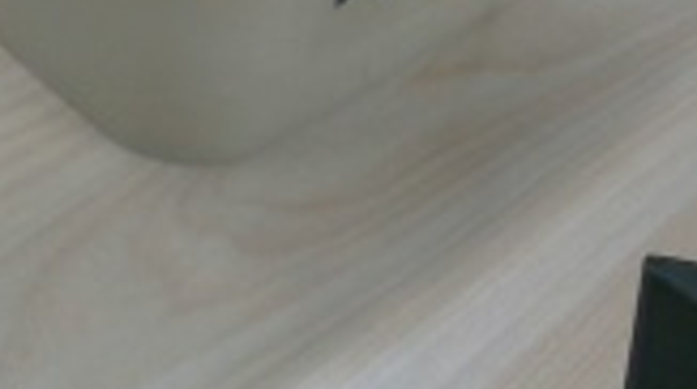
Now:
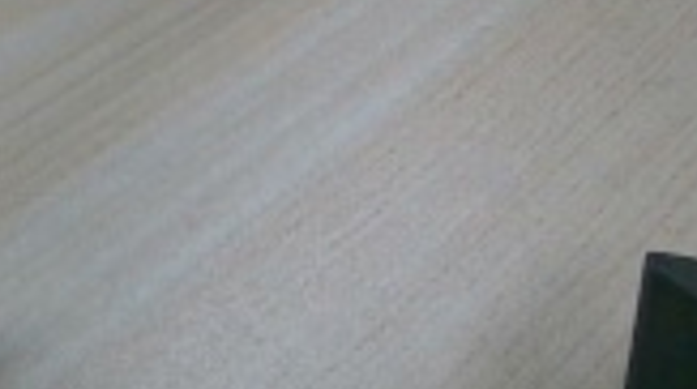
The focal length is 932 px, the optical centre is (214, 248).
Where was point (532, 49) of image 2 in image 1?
out of view
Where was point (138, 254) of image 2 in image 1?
out of view
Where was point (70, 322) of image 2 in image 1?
out of view
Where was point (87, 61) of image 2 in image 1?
out of view
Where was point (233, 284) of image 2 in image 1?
out of view
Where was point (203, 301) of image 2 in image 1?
out of view
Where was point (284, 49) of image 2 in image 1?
out of view
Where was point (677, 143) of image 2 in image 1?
out of view
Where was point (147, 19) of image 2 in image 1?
out of view
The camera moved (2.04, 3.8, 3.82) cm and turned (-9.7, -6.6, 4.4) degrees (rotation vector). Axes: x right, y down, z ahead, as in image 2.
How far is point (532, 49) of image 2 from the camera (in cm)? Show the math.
Match in image 1: out of view, so can't triangulate
Estimated depth ≈ 13.5 cm
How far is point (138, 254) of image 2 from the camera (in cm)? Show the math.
Match in image 1: out of view, so can't triangulate
Estimated depth ≈ 11.7 cm
